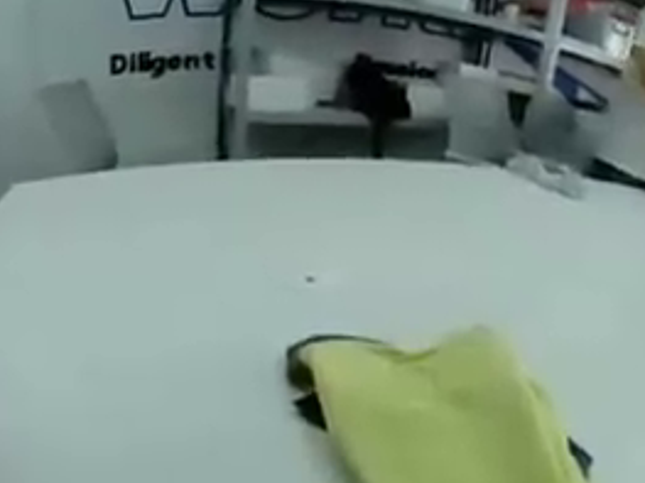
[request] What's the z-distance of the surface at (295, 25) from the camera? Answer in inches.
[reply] Maybe 103.0in.
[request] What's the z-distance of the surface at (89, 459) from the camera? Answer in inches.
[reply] Maybe 12.2in.
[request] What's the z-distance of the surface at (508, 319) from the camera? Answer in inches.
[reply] Maybe 21.1in.
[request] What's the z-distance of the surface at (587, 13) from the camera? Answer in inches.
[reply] Maybe 105.5in.
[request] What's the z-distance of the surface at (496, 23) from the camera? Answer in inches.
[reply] Maybe 88.9in.
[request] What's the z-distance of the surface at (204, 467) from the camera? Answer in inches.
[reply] Maybe 12.4in.
